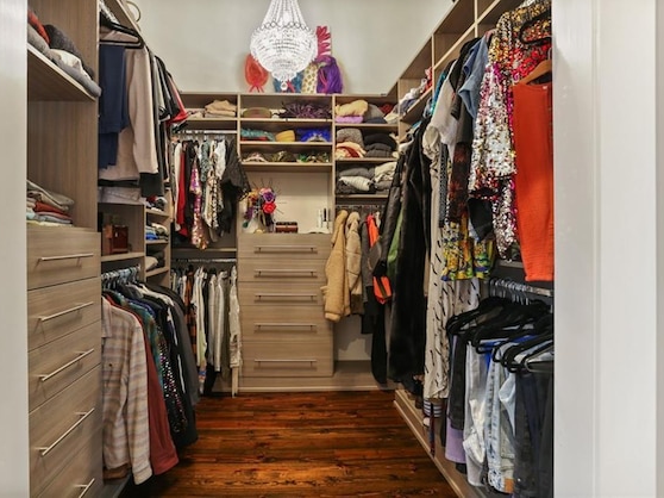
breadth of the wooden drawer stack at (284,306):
0.5 meters
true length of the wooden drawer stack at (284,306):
0.9 meters
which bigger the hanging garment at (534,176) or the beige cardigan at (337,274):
the beige cardigan
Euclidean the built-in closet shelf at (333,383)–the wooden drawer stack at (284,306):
0.6 meters
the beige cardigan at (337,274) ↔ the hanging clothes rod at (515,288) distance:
1.3 meters
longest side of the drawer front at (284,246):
0.6 meters
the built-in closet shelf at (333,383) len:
1.0 meters
